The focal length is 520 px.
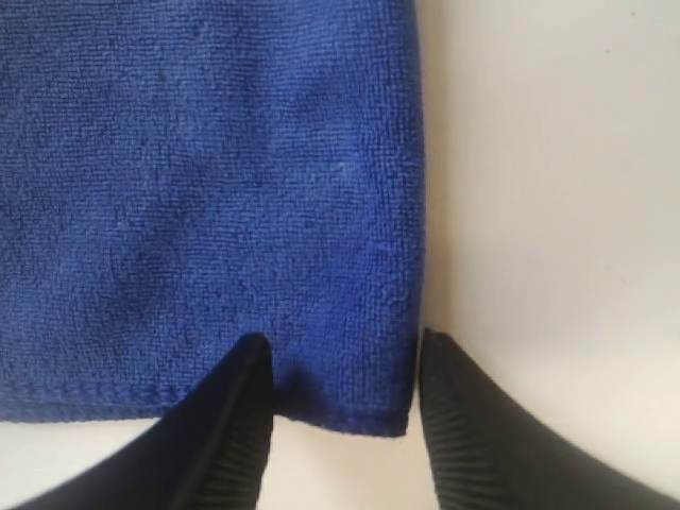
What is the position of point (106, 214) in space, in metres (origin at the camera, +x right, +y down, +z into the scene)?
(-0.058, -0.004, 0.133)

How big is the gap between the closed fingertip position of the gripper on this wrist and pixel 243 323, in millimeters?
29

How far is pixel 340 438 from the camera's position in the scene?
13.5 centimetres

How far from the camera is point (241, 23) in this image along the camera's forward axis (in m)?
0.125

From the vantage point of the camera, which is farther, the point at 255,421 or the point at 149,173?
the point at 149,173

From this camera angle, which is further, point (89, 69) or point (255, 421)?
point (89, 69)

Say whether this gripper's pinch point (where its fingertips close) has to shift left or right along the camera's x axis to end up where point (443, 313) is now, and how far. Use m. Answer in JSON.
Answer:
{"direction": "right", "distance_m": 0.024}

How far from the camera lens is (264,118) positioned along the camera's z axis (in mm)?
126

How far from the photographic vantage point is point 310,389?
0.381 ft

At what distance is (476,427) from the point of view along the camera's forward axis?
0.079 metres

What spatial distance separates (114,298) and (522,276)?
10.0 cm

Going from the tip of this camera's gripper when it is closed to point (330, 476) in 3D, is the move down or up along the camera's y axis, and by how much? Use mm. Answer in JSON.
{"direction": "down", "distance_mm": 31}

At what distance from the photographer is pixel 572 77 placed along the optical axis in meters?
0.119

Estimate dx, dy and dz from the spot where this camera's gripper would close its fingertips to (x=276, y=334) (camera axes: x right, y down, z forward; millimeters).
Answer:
(-16, -7, 6)

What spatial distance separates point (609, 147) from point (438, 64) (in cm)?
4.3

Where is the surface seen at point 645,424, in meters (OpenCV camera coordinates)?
(0.071, 0.045, 0.122)

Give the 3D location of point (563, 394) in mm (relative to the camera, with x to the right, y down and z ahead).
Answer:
(53, 39, 125)

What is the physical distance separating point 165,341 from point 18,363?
0.131 ft

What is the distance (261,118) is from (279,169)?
13mm

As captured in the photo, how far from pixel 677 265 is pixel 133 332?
0.131 m

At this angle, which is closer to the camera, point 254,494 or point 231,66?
point 254,494

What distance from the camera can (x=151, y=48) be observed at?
0.129 meters

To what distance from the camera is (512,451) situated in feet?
0.236

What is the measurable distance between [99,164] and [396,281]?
3.17 inches

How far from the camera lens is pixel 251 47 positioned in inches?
4.95
